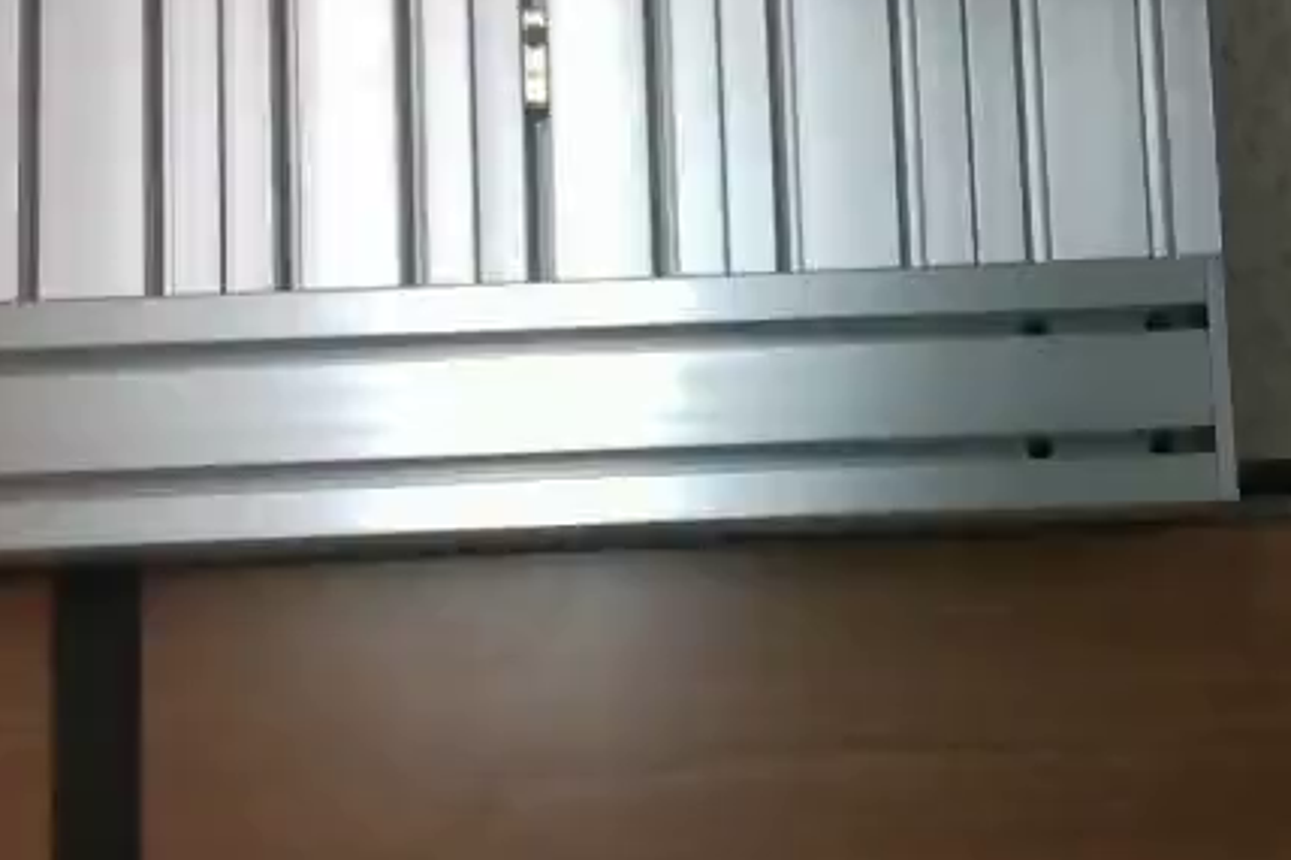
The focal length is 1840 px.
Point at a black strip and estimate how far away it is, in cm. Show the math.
Location: (101, 602)
Edges: (52, 847), (140, 847)
Size in the image = 140 - 52 = 88 px
True size: about 2.3 cm
Distance from the camera = focal length * true size / size in the image = 1840 * 2.3 / 88 = 48.1 cm
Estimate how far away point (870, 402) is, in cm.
43.9
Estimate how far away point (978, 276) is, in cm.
44.1
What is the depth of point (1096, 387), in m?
0.441
